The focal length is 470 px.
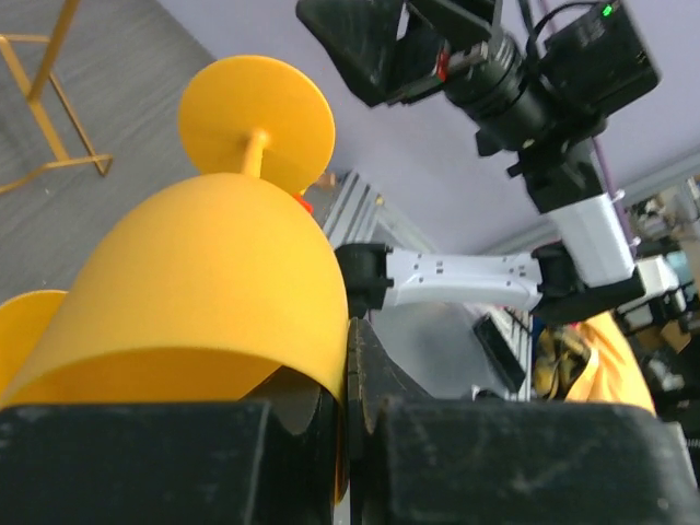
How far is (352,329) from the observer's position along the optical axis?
124 millimetres

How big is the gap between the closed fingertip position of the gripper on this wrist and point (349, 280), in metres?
0.42

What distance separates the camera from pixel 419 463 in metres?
0.03

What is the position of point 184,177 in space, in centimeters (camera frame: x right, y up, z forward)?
(-21.9, 11.2, 62.4)

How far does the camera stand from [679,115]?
2.159 ft

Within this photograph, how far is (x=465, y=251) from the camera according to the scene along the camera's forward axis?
948 mm

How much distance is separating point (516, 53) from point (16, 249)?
47.8 cm

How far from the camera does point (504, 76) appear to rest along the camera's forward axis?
0.32m

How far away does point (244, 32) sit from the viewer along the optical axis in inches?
28.85

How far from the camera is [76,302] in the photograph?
0.09 meters

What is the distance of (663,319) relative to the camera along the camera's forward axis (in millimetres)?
3195

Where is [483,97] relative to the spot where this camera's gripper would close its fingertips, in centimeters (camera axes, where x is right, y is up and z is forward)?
(9.6, 13.2, 17.5)

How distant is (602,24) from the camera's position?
0.30 meters

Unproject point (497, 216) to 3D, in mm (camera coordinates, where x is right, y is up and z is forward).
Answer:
(269, 85, 865)

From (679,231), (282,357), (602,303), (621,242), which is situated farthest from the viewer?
(679,231)

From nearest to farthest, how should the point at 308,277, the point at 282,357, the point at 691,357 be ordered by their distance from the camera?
1. the point at 282,357
2. the point at 308,277
3. the point at 691,357

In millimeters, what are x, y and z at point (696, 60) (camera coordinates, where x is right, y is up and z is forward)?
(449, 262, 608)

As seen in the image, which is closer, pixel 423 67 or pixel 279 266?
pixel 279 266

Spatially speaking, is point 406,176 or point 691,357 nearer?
point 406,176

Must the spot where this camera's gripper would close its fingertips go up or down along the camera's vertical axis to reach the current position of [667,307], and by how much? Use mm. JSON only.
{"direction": "down", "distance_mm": 291}

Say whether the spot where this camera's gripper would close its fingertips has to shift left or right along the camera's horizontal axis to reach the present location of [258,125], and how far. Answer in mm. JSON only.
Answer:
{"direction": "left", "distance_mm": 38}

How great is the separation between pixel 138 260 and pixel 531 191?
0.37 m

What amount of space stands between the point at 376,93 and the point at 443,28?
0.218 feet

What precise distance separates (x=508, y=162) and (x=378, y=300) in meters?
0.37

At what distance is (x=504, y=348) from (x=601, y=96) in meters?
0.75

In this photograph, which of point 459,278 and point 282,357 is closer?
point 282,357
